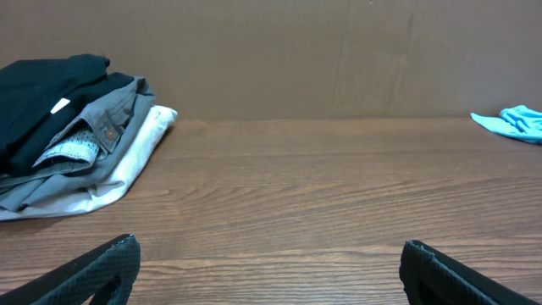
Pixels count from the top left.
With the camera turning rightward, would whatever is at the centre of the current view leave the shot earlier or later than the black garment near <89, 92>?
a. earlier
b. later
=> b. later
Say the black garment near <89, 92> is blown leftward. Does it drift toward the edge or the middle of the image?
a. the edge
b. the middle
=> a. the edge
